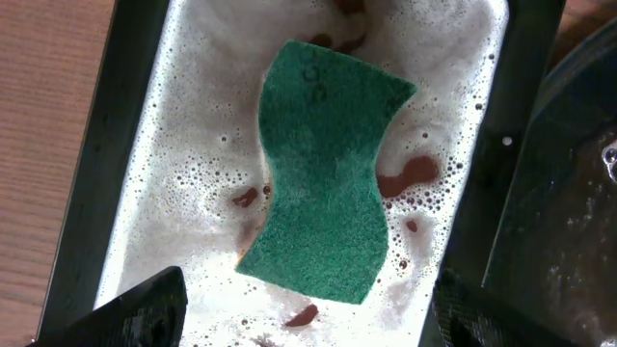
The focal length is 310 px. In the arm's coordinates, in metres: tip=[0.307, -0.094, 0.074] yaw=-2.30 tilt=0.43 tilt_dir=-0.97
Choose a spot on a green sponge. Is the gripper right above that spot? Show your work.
Green sponge: pixel (333, 100)
Spot straight below the gripper: (296, 240)
Error right in the image ≈ 0.016 m
Error up in the image ≈ 0.065 m
Image right, in the arm's axes = (cos(yaw), sin(yaw)) = (cos(-2.30), sin(-2.30)) = (-0.666, -0.746)
Image up, in the arm's axes = (-sin(yaw), cos(yaw)) = (0.746, -0.666)
Move = error right × image right + error up × image up = 0.016 × (-0.666, -0.746) + 0.065 × (0.746, -0.666) = (0.038, -0.055) m
New position = tip + move = (0.307, -0.094) + (0.038, -0.055) = (0.345, -0.149) m
Distance to move = √(0.038² + (-0.055)²) = 0.067 m
Lined up (within 0.02 m)? 0.067 ≥ 0.02, so no
